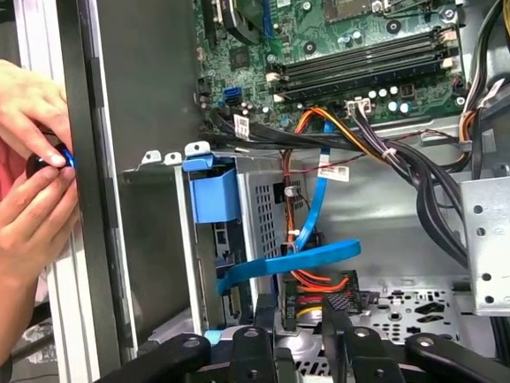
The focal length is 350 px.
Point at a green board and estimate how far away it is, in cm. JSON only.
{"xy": [232, 64], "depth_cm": 35.4}
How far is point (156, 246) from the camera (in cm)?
26.7
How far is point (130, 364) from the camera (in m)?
0.097
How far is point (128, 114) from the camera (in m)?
0.244
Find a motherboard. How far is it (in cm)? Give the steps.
Location: (337, 34)
Endpoints: (197, 44), (458, 44)
Apparent span = 458 - 197 = 261 px
True span ≈ 24.9 cm
Depth = focal length * true span / apparent span = 350 * 24.9 / 261 = 33.4 cm
